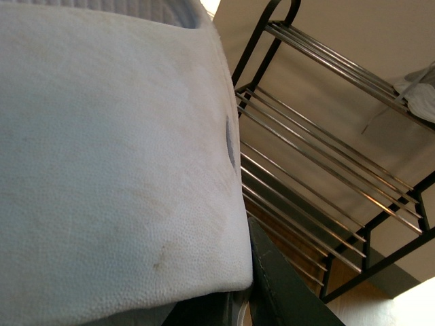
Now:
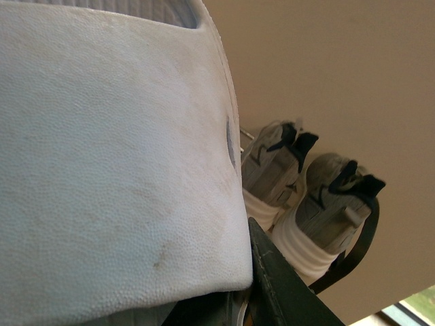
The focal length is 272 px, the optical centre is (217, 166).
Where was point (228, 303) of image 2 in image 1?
on the gripper
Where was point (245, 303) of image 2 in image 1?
on the gripper
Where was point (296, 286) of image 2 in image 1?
on the gripper
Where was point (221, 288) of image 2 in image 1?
on the gripper
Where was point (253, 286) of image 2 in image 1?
on the gripper
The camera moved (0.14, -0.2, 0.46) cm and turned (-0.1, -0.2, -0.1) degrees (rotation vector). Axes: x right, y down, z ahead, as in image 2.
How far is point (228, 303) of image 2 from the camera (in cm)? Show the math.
In image 1: it moves with the camera, so can't triangulate
Estimated depth ≈ 5.9 cm
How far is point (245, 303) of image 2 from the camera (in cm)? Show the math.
In image 1: it moves with the camera, so can't triangulate
Estimated depth ≈ 7.4 cm
